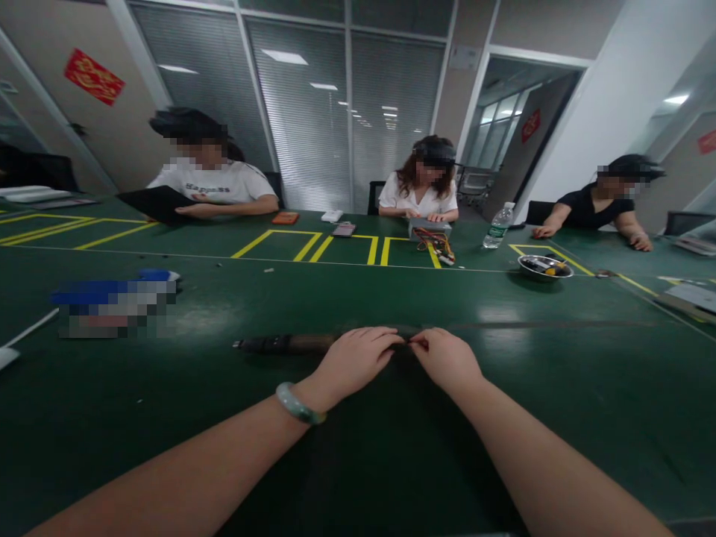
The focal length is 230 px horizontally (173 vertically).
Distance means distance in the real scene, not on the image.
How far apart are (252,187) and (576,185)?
9.201 ft

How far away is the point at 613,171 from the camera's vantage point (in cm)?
90.4

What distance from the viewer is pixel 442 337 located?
0.336m

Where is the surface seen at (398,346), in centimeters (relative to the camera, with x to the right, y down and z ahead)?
(7.3, 17.9, 39.4)

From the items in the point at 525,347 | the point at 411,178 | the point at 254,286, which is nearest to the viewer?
the point at 525,347

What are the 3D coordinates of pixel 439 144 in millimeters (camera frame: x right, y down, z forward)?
(334, -678, 889)

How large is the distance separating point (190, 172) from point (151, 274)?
86.1 cm

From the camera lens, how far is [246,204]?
1.179m

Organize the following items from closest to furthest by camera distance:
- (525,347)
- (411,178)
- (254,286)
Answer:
(525,347) < (254,286) < (411,178)

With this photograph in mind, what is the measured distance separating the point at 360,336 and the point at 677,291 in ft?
2.962

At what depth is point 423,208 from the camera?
117.8cm

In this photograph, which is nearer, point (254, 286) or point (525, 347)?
point (525, 347)

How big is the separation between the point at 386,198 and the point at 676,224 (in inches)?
97.99

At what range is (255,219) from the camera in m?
1.201

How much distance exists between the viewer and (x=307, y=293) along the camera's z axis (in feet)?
1.913

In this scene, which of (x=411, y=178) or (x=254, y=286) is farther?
(x=411, y=178)

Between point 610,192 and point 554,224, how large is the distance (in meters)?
0.425

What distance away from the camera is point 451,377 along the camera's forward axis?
291 mm

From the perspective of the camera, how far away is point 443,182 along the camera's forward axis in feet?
3.487

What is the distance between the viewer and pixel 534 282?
2.027 ft

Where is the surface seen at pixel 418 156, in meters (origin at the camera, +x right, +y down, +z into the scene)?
(0.272, -0.663, 0.982)

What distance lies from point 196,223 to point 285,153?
229.7 centimetres
